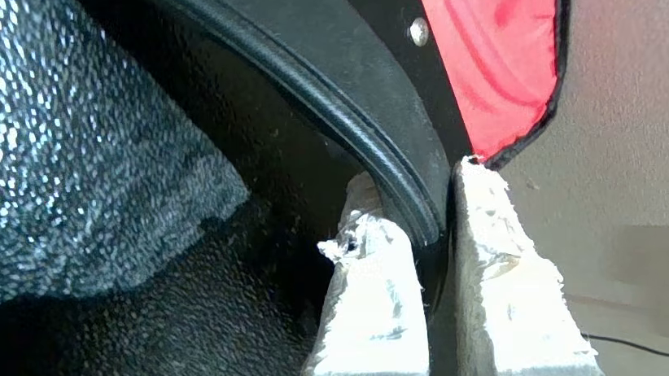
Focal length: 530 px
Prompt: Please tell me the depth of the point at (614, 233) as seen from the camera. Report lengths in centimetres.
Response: 43 cm

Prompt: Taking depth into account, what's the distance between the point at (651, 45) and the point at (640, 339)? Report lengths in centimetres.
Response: 36 cm

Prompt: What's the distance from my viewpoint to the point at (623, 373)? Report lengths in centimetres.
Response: 58 cm

